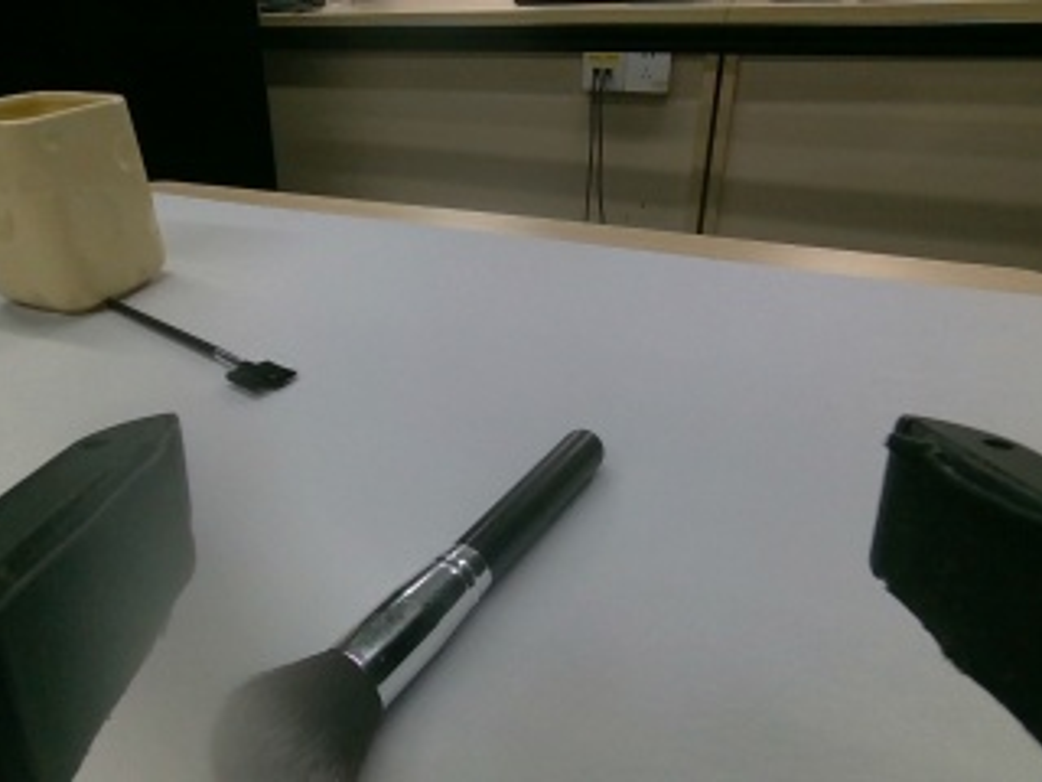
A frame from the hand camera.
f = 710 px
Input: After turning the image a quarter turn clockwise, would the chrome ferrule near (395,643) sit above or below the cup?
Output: below
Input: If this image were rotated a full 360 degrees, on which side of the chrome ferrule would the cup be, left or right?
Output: left
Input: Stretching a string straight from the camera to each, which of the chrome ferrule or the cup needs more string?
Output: the cup
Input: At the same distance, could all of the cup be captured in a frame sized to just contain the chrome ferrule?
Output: no
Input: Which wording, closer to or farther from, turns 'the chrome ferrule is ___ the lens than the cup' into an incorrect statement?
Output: farther from
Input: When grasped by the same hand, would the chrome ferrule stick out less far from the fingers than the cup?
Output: yes
